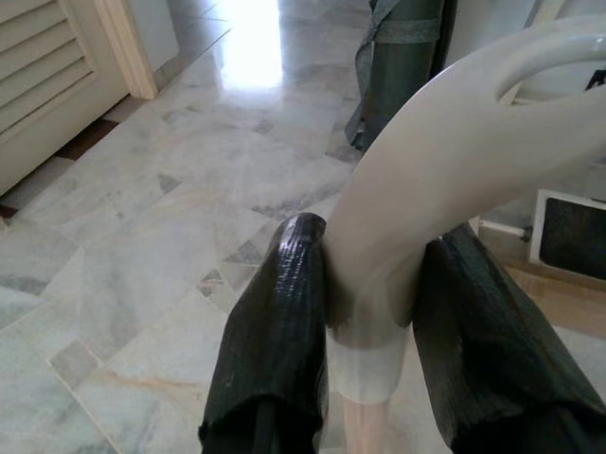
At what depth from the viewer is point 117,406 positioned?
75.0 centimetres

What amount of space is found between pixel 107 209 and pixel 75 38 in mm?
605

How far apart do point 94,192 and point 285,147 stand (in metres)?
0.598

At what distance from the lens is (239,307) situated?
0.067m

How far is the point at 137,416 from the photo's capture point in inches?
29.00

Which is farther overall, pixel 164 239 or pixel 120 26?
pixel 120 26

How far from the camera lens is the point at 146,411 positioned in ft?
2.436

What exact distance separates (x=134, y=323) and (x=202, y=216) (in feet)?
1.098

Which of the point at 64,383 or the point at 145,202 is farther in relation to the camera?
the point at 145,202

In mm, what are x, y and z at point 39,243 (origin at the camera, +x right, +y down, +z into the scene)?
(-704, 55, 1015)

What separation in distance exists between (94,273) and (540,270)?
1.035m

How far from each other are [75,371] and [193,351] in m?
0.245

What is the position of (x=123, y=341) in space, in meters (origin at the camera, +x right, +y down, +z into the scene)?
(-0.393, 0.259, 0.832)

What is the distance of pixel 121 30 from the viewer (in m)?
1.316

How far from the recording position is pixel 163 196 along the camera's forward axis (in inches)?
44.09

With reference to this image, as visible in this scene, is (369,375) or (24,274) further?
(24,274)

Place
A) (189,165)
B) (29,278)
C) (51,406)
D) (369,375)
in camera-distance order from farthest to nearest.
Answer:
1. (189,165)
2. (29,278)
3. (51,406)
4. (369,375)

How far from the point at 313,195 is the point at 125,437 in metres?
0.718

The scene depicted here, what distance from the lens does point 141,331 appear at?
0.846 meters

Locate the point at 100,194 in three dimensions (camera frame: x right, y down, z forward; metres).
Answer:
(-0.604, -0.085, 1.135)

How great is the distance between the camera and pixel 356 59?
0.834 metres

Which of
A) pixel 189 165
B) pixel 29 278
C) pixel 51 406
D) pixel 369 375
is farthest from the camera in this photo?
pixel 189 165

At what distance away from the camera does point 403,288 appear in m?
0.073
